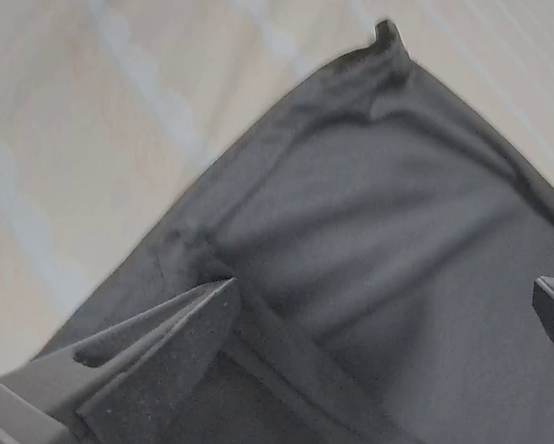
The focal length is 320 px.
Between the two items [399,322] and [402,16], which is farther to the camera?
[402,16]

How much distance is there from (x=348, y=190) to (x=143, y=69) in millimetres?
117

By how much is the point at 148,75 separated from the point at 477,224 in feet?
0.658

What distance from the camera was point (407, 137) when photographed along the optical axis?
17.3 cm

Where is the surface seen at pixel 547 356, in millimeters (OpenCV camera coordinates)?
(167, 105, 165)

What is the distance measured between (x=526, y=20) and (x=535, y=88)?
0.492 ft

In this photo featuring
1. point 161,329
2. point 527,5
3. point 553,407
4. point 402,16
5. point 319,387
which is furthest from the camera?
point 527,5

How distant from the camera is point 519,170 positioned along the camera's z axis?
179 millimetres

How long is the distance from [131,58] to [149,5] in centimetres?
3.7

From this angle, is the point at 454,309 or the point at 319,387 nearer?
the point at 319,387

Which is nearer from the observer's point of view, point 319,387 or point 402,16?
point 319,387

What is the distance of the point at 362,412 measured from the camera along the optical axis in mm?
136

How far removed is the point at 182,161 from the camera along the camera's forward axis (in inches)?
5.76

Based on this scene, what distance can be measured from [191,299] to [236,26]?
0.477ft

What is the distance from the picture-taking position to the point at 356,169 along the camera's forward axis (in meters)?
0.162

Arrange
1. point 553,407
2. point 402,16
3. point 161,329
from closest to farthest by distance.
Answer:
1. point 161,329
2. point 553,407
3. point 402,16

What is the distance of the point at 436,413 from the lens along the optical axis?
0.471ft

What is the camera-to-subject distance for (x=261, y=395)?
129mm

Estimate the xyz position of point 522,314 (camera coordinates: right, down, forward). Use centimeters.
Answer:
(14.7, 6.9, 16.8)

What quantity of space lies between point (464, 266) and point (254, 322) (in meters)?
0.118

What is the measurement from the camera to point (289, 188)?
0.152 metres

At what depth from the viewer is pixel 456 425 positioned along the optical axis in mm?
144

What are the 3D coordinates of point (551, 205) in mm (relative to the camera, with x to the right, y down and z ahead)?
(197, 0, 181)
